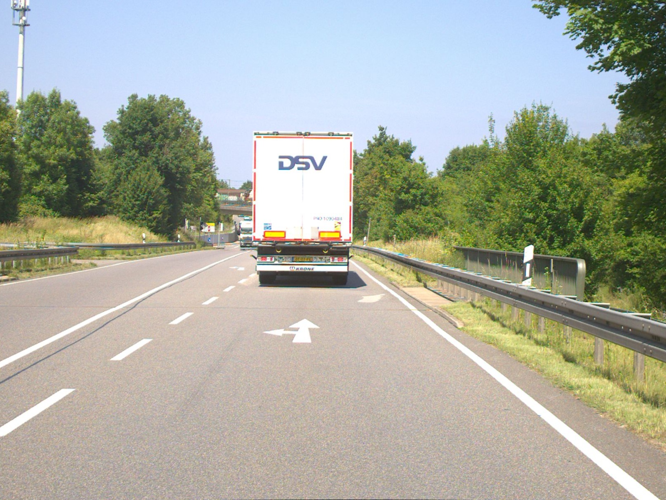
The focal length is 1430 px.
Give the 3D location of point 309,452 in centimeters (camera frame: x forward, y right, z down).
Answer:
(958, -15, 135)

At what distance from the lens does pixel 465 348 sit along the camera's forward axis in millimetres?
17904

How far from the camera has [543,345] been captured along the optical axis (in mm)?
18087

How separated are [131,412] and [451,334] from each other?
9.63 m

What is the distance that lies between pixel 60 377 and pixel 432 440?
201 inches

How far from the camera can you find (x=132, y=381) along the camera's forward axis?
13.7 m

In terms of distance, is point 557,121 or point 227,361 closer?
point 227,361

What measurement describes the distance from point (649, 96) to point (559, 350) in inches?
492

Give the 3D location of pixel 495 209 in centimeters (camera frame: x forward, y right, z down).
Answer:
(5730, 655, -160)

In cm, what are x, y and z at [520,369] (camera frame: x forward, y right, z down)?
(1527, 201, 127)

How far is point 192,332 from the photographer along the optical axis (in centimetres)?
2015

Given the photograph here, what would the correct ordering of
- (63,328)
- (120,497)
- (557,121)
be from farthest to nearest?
(557,121) > (63,328) > (120,497)

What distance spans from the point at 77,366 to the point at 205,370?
1.44m

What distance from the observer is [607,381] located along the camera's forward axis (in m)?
13.7

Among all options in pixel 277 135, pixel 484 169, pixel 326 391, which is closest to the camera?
pixel 326 391

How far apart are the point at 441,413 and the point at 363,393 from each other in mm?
1291

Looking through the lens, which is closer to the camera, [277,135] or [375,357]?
[375,357]

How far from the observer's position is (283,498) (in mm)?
7938

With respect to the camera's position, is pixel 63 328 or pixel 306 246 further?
pixel 306 246

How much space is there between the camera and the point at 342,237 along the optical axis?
3565 cm

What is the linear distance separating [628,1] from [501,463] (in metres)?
15.1

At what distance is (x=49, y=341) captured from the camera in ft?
59.7

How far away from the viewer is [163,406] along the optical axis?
11824mm
